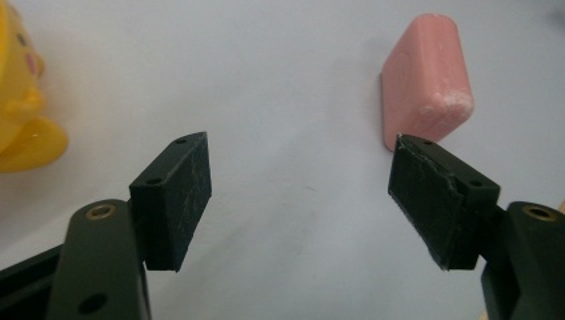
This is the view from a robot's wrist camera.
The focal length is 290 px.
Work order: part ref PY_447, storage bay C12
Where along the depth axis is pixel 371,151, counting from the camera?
19.0cm
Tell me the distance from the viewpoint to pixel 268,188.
16.9cm
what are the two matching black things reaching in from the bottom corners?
Gripper fingers
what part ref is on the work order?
PY_447
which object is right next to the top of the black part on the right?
The pink block
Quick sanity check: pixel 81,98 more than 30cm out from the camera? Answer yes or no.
No
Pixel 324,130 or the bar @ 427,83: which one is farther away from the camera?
Pixel 324,130
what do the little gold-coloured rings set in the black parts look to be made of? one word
Metal
